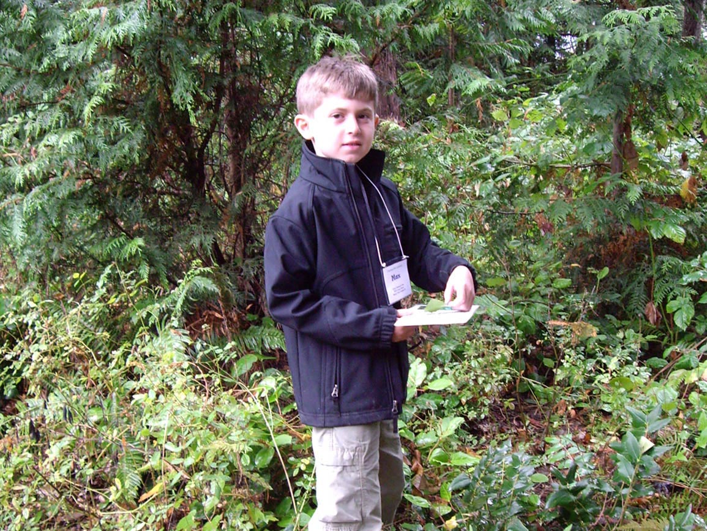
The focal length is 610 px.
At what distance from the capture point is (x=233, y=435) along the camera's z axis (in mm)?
2750

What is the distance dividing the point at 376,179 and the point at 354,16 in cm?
162

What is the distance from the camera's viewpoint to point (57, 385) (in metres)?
3.33

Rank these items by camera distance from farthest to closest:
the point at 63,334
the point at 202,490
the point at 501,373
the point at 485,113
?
the point at 485,113 → the point at 501,373 → the point at 63,334 → the point at 202,490

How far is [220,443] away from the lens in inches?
103

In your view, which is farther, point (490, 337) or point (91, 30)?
point (490, 337)

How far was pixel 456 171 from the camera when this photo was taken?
4.82 metres

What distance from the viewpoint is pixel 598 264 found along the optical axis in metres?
4.72

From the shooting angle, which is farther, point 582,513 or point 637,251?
point 637,251

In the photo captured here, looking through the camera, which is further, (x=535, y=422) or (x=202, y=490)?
(x=535, y=422)

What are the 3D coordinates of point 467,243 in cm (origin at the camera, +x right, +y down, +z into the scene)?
(85, -16, 454)

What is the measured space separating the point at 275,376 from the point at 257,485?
2.08 ft

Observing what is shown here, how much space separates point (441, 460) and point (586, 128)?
2642mm

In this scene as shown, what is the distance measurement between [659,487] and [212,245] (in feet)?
9.46

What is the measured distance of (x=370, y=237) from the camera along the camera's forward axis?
228 cm

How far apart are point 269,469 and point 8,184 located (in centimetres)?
225

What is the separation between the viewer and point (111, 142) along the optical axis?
3570 millimetres

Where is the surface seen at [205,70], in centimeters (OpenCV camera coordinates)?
(-86, -114, 359)

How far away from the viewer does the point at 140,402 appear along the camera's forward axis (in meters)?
3.03

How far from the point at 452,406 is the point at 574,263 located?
62.2 inches

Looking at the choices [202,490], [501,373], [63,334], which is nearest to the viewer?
[202,490]

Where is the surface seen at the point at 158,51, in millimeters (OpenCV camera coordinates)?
(-1083, -1185, 3402)

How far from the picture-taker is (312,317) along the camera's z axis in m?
2.08
